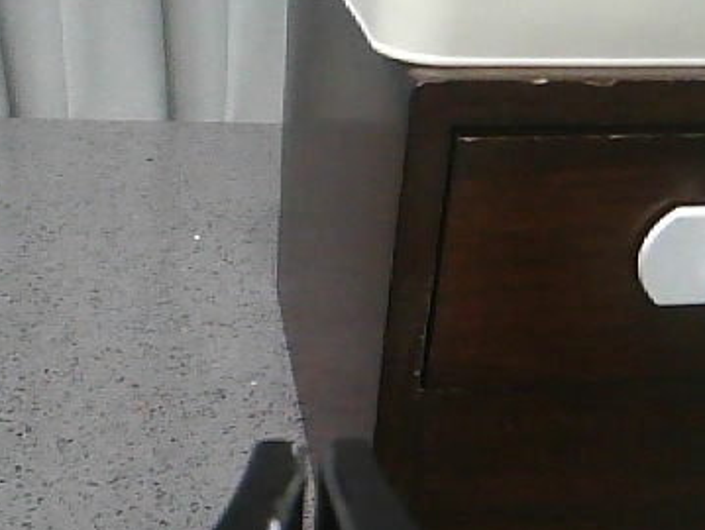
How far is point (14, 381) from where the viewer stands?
0.459 meters

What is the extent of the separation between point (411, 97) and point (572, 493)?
0.477 ft

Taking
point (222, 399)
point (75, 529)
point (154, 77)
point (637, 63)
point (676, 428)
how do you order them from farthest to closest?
1. point (154, 77)
2. point (222, 399)
3. point (75, 529)
4. point (676, 428)
5. point (637, 63)

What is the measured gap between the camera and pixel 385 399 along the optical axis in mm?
279

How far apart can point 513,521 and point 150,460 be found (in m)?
0.176

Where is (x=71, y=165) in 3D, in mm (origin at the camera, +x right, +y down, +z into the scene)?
(-197, -70, 672)

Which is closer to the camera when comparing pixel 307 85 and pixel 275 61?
pixel 307 85

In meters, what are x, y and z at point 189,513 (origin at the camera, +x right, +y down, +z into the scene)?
(-0.066, 0.100, 0.394)

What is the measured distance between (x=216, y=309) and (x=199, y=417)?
0.092 meters

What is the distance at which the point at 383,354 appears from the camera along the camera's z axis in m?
0.272

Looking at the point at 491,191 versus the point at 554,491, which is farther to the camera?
the point at 554,491

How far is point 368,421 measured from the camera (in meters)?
0.293

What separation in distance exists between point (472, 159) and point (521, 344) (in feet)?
0.199

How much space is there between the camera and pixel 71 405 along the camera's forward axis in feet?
1.465

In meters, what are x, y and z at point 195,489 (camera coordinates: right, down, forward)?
(-0.066, 0.094, 0.405)

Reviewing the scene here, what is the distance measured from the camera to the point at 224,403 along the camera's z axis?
0.456m

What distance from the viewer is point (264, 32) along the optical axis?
0.721 meters

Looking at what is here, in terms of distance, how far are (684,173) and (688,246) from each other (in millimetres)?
20

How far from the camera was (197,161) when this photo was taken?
69.3cm

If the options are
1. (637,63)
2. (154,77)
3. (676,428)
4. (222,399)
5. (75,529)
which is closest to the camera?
(637,63)

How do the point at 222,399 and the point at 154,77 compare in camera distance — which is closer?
the point at 222,399

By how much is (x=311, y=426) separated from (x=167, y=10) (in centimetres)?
41.2

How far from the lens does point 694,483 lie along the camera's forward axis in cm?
31.6
